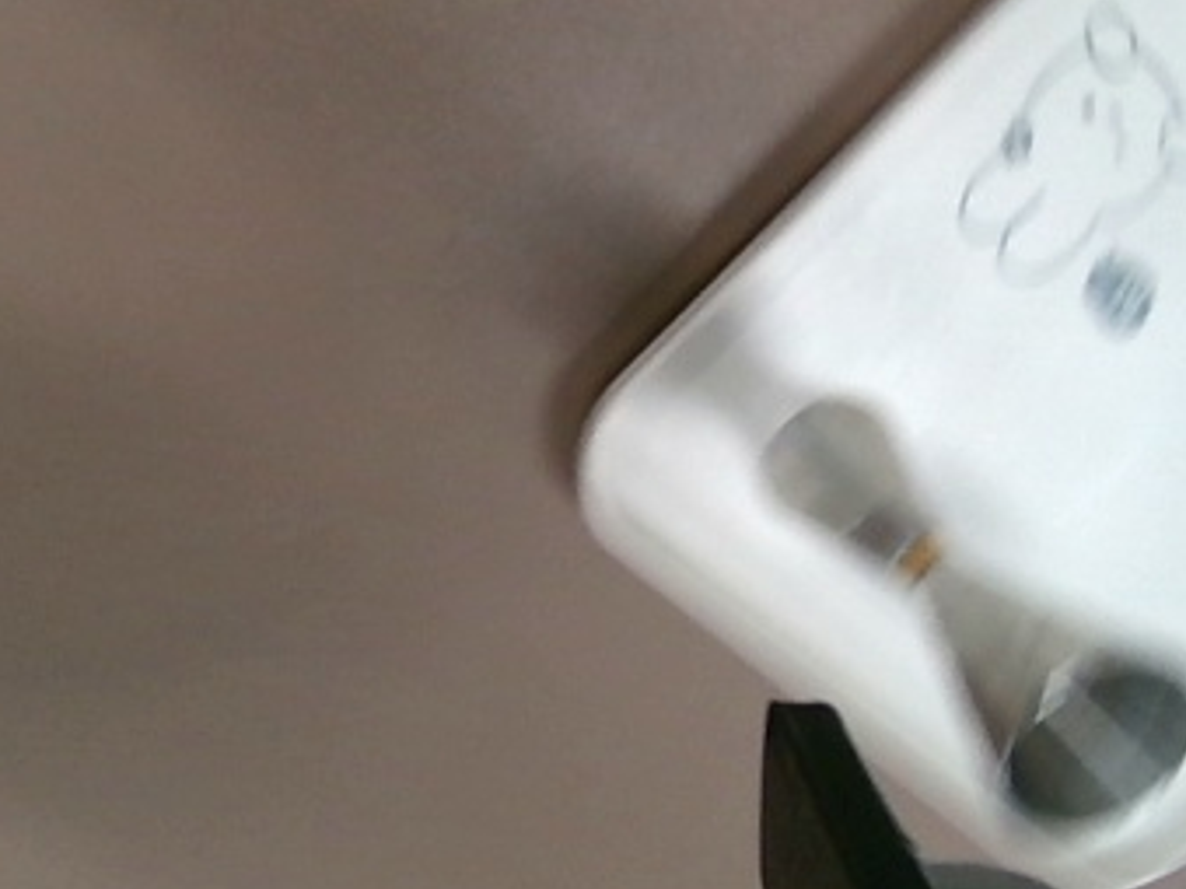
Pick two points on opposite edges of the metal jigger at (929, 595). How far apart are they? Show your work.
Actual size ~ 12.6 cm
Edges: (764, 453), (1153, 789)
Apparent size = sqrt((1153 - 764)**2 + (789 - 453)**2) = 514 px
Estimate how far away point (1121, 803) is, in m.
0.280
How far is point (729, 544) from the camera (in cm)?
38.3
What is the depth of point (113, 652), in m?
0.354
